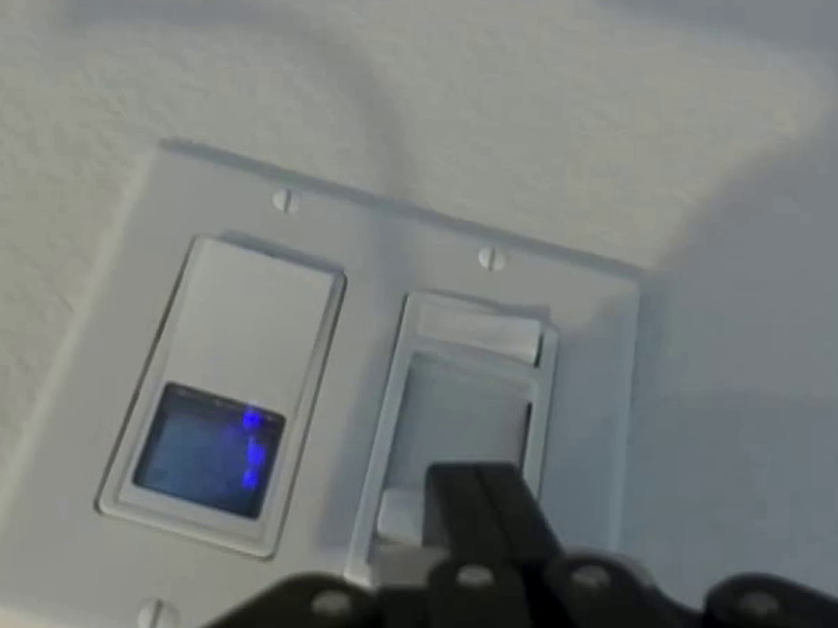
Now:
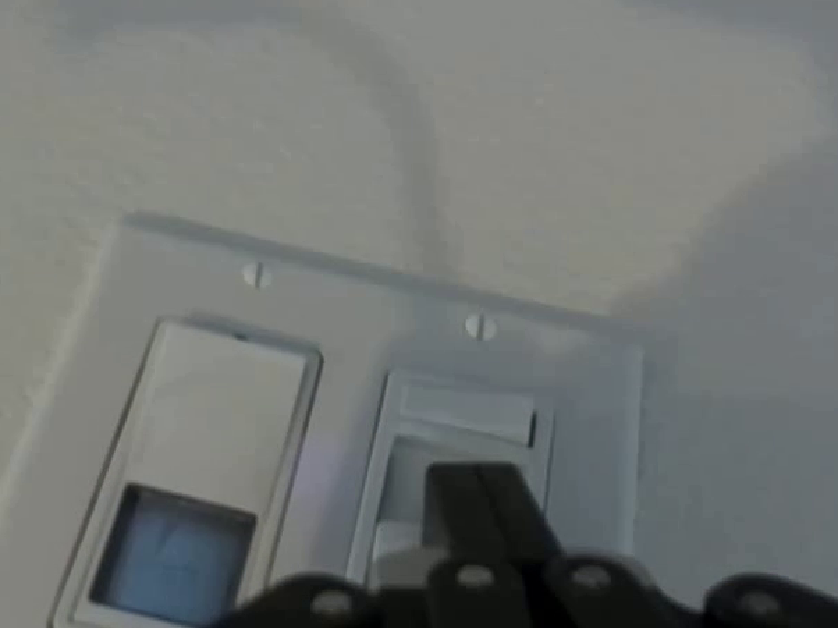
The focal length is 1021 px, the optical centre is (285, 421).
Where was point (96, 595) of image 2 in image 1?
[139, 480]
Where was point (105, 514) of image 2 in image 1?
[146, 409]
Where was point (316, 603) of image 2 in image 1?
on the gripper
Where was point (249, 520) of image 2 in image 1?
[279, 420]
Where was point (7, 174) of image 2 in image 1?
[48, 97]
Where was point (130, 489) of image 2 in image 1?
[169, 388]
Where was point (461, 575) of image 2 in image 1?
on the gripper
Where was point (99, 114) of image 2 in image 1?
[135, 46]
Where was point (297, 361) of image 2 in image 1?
[324, 279]
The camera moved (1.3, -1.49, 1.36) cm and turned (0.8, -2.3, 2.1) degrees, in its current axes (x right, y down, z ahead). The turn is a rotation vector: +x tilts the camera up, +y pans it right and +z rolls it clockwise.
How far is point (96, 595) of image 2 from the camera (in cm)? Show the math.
In image 1: (139, 480)
Lens distortion: small
Corrected for the turn = (139, 480) rotated by (-0.8, 2.3, -2.1) degrees = (183, 499)
Shift in y = 499 − 595 = -96 px
Pixels from centre = 499 − 421 = 78 px
Depth = (focal length × move down − pixels from centre × move ahead) / shift = (1021 × (-1.49) − 78 × 1.36) / (-96) = (-1521.29 − 106.08) / (-96) = -1627.37 / (-96) = 17.0 cm
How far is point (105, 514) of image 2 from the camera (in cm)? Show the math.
In image 1: (146, 409)
Lens distortion: small
Corrected for the turn = (146, 409) rotated by (-0.8, 2.3, -2.1) degrees = (187, 428)
Shift in y = 428 − 514 = -86 px
Pixels from centre = 428 − 421 = 7 px
Depth = (focal length × move down − pixels from centre × move ahead) / shift = (1021 × (-1.49) − 7 × 1.36) / (-86) = (-1521.29 − 9.52) / (-86) = -1530.81 / (-86) = 17.8 cm
